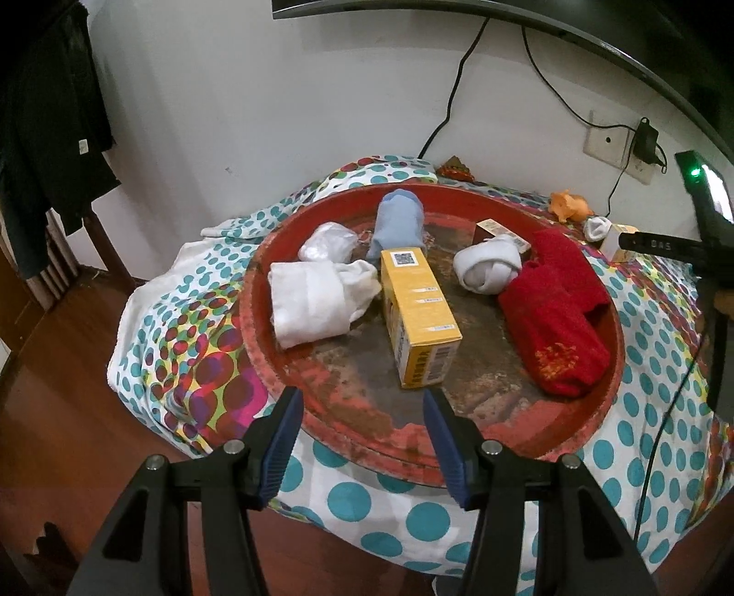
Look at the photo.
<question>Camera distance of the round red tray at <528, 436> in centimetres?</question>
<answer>Around 15.3 cm.</answer>
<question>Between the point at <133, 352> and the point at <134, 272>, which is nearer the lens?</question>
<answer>the point at <133, 352></answer>
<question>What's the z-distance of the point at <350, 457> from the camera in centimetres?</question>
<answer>I'd say 12.0 cm.</answer>
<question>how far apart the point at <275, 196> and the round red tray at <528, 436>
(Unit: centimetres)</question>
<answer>Around 65.1 cm.</answer>
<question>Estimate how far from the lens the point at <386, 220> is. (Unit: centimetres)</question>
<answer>24.9 cm, roughly.</answer>
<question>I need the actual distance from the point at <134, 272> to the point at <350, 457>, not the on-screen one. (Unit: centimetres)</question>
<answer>153.6 cm or so.</answer>
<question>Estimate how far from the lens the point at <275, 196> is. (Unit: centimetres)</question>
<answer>Close to 59.5 cm.</answer>
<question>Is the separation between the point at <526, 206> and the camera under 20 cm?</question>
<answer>No.</answer>
